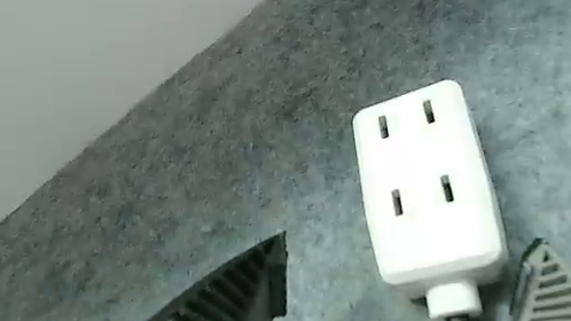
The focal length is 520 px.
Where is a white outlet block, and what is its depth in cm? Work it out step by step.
Position in the image: (430, 186)
Edges: (402, 94), (457, 315)
Span in pixels = sqrt((457 - 402)**2 + (315 - 94)**2) = 228 px
Real span ~ 5.3 cm
Depth = focal length * real span / span in pixels = 520 * 5.3 / 228 = 12.1 cm
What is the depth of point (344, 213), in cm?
14.4
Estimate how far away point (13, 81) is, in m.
0.200
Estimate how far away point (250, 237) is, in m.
0.155
